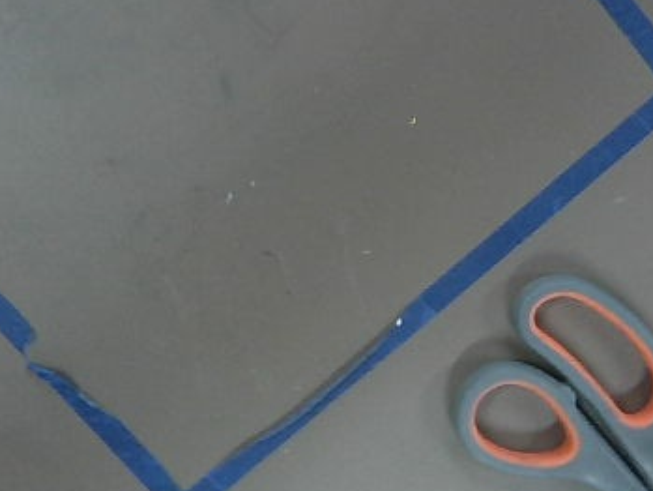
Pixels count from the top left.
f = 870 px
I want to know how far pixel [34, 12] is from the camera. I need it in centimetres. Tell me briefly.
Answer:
The camera sees pixel [34, 12] at a depth of 30.2 cm.
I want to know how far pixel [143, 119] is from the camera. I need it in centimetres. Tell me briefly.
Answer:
The camera sees pixel [143, 119] at a depth of 30.8 cm.
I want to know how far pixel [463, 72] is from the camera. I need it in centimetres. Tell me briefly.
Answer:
The camera sees pixel [463, 72] at a depth of 31.1 cm.
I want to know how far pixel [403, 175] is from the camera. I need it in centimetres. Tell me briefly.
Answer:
The camera sees pixel [403, 175] at a depth of 31.4 cm.
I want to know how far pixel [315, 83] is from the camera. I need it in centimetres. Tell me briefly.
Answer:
The camera sees pixel [315, 83] at a depth of 30.9 cm.
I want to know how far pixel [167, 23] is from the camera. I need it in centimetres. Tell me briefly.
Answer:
The camera sees pixel [167, 23] at a depth of 30.4 cm.
